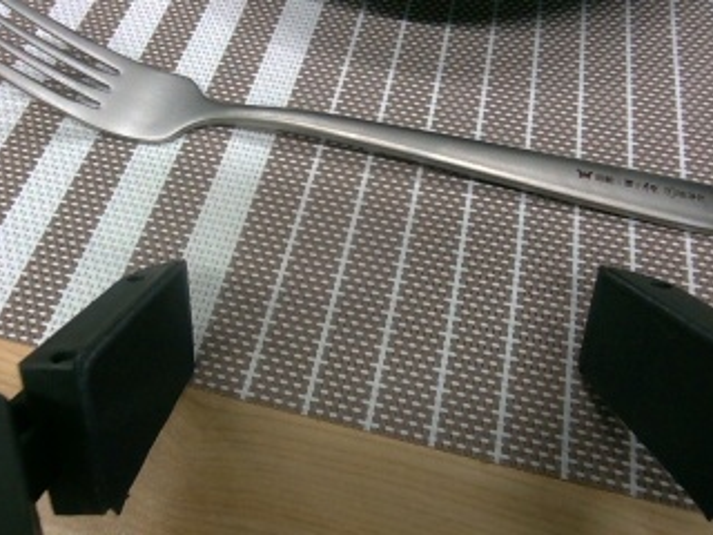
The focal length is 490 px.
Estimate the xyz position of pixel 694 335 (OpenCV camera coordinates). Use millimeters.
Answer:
(46, 9, 67)

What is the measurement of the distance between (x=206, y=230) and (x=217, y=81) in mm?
46

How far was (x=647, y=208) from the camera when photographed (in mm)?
115

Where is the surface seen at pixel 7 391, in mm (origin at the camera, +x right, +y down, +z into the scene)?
(-72, 25, 96)

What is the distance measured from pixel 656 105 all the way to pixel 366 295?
9.5cm

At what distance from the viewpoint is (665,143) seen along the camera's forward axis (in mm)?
126

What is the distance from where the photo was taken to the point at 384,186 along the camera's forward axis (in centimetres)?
11.8

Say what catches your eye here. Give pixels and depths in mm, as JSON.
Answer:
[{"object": "placemat", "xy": [402, 290], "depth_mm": 108}, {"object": "fork", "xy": [335, 123], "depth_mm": 120}]

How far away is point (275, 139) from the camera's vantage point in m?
0.12

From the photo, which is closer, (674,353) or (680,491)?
(674,353)

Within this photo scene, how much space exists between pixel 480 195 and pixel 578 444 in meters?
0.06

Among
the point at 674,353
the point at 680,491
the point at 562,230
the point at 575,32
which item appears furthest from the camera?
the point at 575,32

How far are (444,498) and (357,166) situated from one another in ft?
0.25

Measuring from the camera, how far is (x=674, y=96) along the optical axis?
0.436 feet

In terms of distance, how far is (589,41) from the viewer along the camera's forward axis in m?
0.14

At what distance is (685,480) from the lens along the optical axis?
0.229 ft

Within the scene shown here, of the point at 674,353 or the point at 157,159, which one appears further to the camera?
the point at 157,159

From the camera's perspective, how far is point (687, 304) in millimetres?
74
